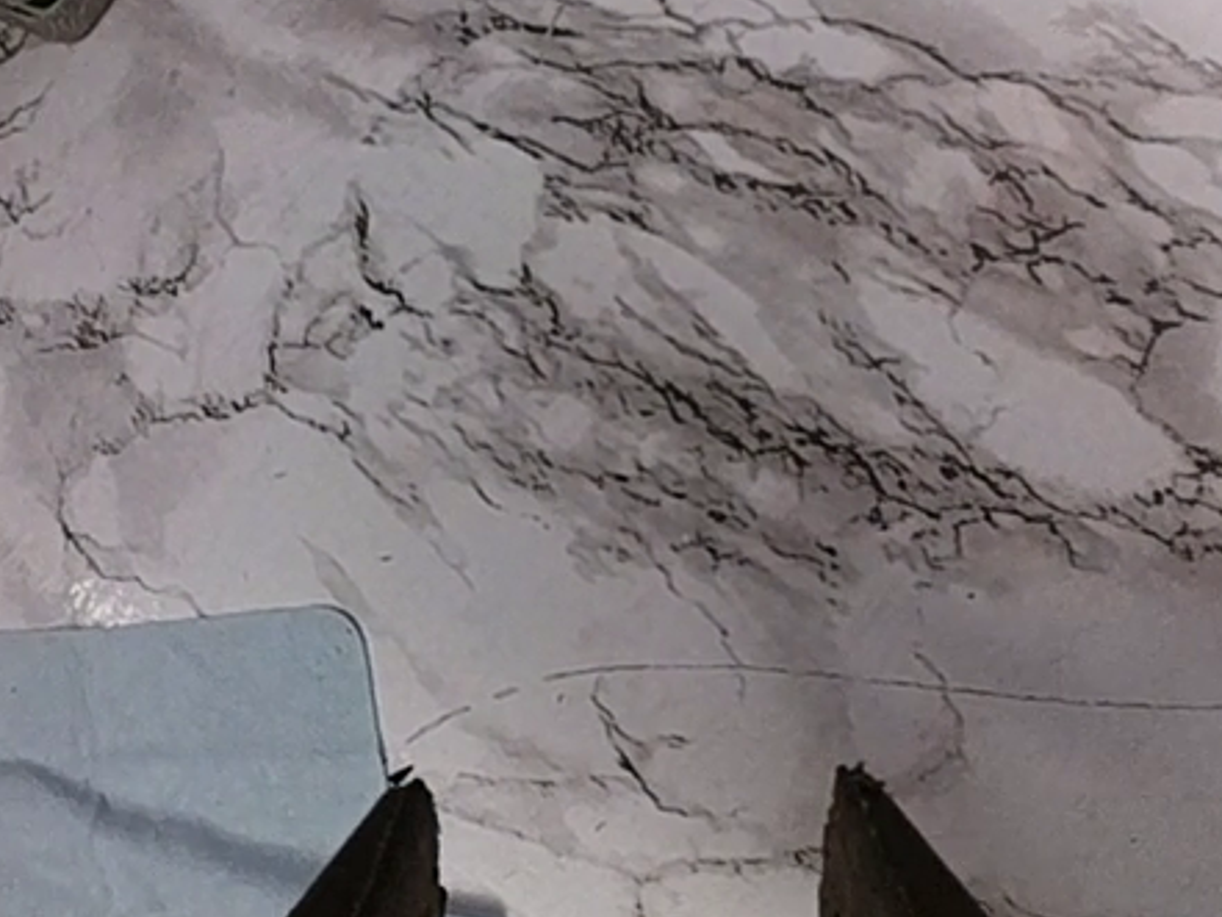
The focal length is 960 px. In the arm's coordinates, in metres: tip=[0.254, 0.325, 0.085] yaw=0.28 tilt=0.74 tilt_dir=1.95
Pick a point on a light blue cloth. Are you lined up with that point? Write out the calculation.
Light blue cloth: pixel (139, 790)
Spot straight below the gripper: (665, 741)
Gap right in the image: about -0.110 m
Gap up in the image: about -0.017 m
Image right, in the arm's axes = (cos(yaw), sin(yaw)) = (cos(0.28), sin(0.28)) = (0.961, 0.276)
Image up, in the arm's axes = (-sin(yaw), cos(yaw)) = (-0.276, 0.961)
Move = gap right * image right + gap up * image up = -0.110 * (0.961, 0.276) + (-0.017) * (-0.276, 0.961) = (-0.101, -0.047) m
New position = tip + move = (0.254, 0.325) + (-0.101, -0.047) = (0.153, 0.278) m
Distance to move = sqrt((-0.101)^2 + (-0.047)^2) = 0.111 m
Lined up (within 0.02 m)? 0.111 >= 0.02, so no
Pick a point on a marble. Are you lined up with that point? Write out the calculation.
Marble: pixel (813, 223)
Spot straight below the gripper: (665, 741)
Gap right in the image: about 0.032 m
Gap up in the image: about 0.099 m
Image right, in the arm's axes = (cos(yaw), sin(yaw)) = (cos(0.28), sin(0.28)) = (0.961, 0.276)
Image up, in the arm's axes = (-sin(yaw), cos(yaw)) = (-0.276, 0.961)
Move = gap right * image right + gap up * image up = 0.032 * (0.961, 0.276) + 0.099 * (-0.276, 0.961) = (0.003, 0.104) m
New position = tip + move = (0.254, 0.325) + (0.003, 0.104) = (0.257, 0.429) m
Distance to move = sqrt(0.003^2 + 0.104^2) = 0.104 m
Lined up (within 0.02 m)? 0.104 >= 0.02, so no
